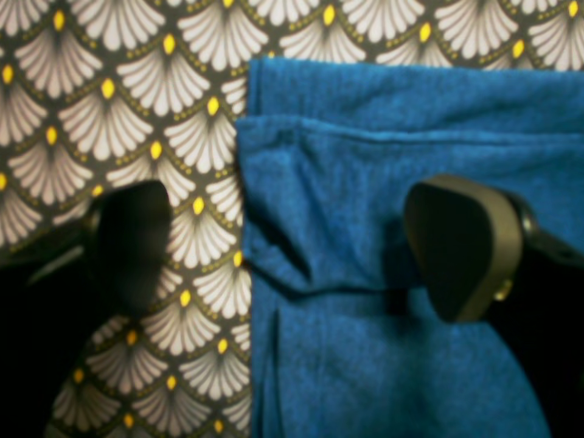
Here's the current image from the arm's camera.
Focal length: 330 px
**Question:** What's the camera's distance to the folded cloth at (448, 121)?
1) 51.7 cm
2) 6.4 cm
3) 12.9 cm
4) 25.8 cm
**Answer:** 3)

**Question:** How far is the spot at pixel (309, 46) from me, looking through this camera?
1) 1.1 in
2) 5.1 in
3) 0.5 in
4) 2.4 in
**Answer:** 2)

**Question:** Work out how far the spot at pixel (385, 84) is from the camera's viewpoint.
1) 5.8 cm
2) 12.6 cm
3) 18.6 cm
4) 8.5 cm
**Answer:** 2)

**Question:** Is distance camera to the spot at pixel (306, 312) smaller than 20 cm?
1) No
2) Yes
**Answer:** 2)

